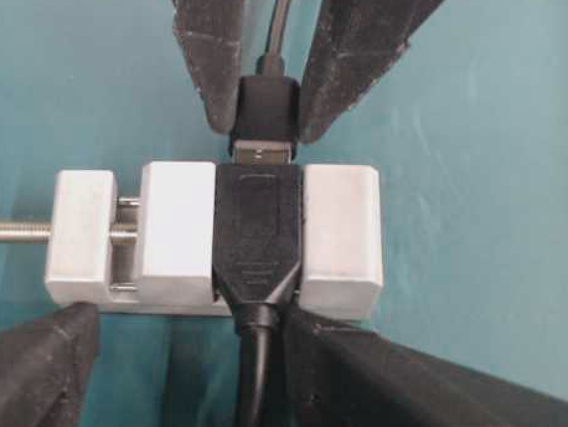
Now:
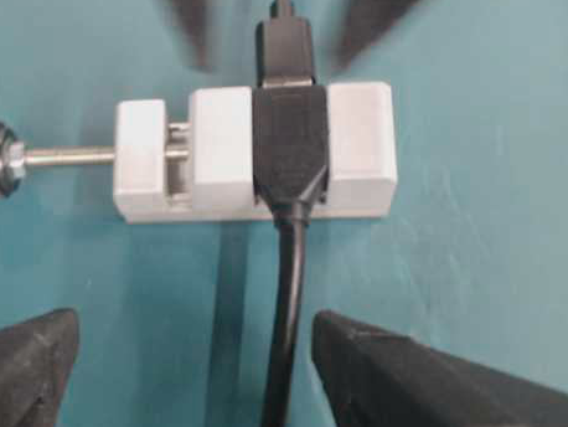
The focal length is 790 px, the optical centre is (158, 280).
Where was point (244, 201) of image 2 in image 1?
moved
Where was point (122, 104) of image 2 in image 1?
moved
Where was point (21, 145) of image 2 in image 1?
moved
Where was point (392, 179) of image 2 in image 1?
moved
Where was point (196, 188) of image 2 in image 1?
moved
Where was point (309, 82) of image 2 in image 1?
moved
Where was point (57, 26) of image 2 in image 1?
out of view
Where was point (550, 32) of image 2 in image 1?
out of view
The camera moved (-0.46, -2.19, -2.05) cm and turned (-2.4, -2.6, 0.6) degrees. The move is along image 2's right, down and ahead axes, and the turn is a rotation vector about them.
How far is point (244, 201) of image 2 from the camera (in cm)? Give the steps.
In image 1: it moved, so can't triangulate
Depth ~ 18.2 cm
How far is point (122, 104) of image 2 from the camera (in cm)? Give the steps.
In image 1: it moved, so can't triangulate
Depth ~ 19.0 cm
